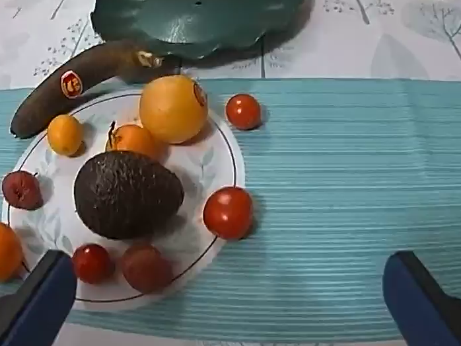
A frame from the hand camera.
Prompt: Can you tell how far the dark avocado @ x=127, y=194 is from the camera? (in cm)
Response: 24.1

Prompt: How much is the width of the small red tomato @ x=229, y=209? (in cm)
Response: 3.2

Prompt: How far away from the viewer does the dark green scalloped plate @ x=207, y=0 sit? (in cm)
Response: 44.9

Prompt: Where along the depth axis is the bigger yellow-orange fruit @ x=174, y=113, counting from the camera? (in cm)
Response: 29.7

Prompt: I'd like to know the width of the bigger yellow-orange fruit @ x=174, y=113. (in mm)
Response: 52

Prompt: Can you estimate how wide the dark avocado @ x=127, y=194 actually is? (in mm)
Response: 72

